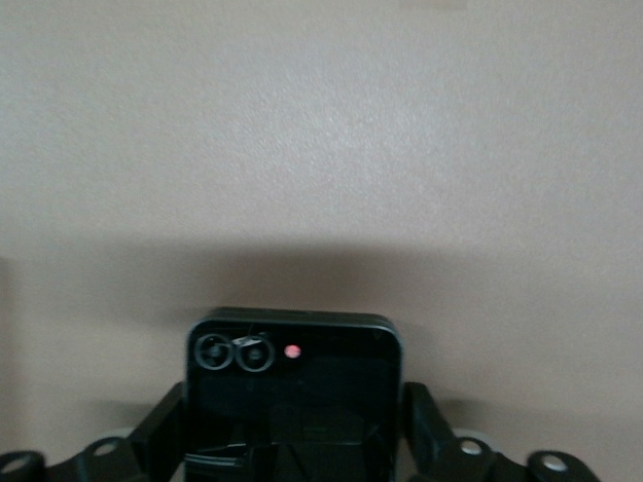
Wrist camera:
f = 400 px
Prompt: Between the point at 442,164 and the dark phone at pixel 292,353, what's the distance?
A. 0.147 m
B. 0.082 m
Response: B

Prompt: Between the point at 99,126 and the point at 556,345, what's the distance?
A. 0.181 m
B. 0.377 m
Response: A

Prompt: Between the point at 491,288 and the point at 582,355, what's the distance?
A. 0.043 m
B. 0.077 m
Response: A

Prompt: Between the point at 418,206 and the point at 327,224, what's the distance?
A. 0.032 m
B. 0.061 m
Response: A

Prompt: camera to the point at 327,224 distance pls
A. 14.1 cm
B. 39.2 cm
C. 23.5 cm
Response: A

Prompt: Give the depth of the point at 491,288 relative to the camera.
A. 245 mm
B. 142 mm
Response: B

